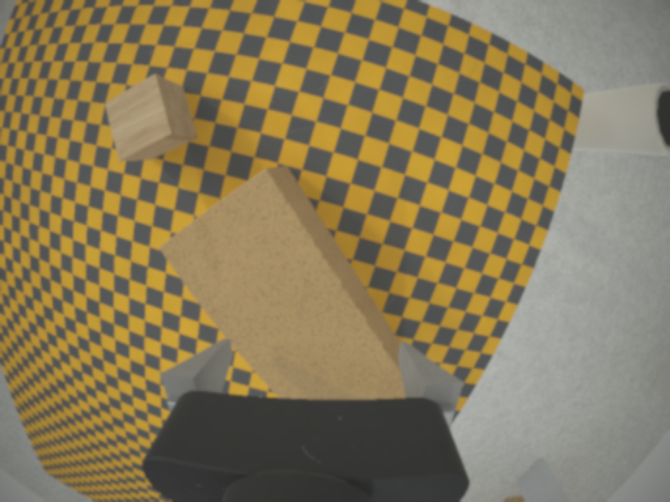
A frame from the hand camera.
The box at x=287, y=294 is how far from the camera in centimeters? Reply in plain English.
18.0 centimetres.

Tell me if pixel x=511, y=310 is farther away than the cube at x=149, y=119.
Yep.

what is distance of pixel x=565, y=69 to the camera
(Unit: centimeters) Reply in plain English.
102.8 centimetres, roughly.

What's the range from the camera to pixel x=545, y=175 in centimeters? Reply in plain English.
It's 25.1 centimetres away.

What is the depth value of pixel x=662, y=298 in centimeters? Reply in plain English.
It's roughly 137.2 centimetres from the lens.

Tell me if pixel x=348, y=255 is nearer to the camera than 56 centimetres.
Yep.

